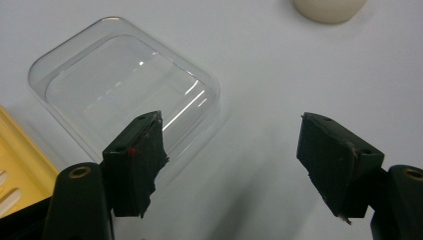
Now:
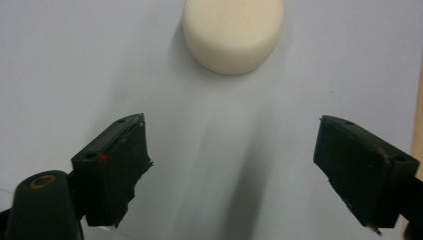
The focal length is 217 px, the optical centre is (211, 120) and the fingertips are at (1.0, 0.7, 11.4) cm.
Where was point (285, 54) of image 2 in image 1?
[366, 22]
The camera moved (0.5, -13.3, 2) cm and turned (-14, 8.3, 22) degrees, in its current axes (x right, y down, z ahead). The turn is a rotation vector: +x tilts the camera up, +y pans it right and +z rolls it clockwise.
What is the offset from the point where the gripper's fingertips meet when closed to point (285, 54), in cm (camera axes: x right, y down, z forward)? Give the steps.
In image 1: (366, 22)
Lens distortion: small
With the camera's turn undone = (366, 22) rotated by (14, -8.3, -22) degrees = (285, -93)
Parallax in y = -93 - 54 = -147 px
Pixels from centre = -93 - 120 = -213 px
Depth = (focal length × move down - pixels from centre × move ahead) / parallax = (217 × (-13.3) - (-213) × 2) / (-147) = (-2886.1 - (-426)) / (-147) = -2460.1 / (-147) = 16.7 cm
Right of the camera = (x - centre x) × depth / focal length = (285 - 211) × 16.7 / 217 = 5.7 cm
Down from the camera = (y - centre y) × depth / focal length = (54 - 120) × 16.7 / 217 = -5.1 cm
From the fingertips = (right, down, depth) - fingertips = (5.7, -5.1, 16.7) - (1.0, 0.7, 11.4) = (4.7, -5.8, 5.3) cm
Between the fingers? no
